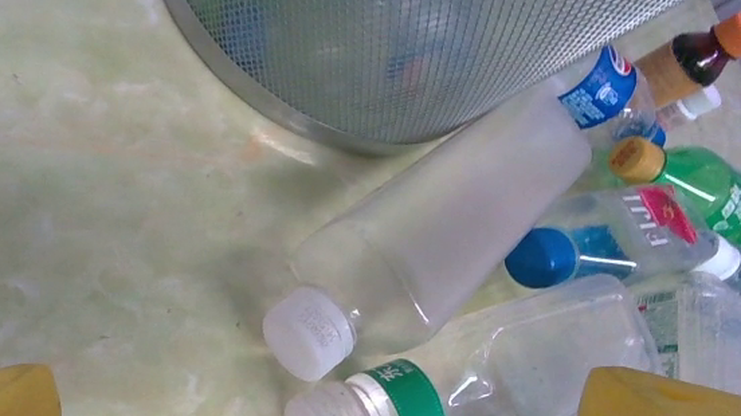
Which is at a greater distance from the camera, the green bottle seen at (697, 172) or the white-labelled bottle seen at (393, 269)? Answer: the green bottle
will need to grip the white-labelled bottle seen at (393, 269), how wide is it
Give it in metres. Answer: around 0.055 m
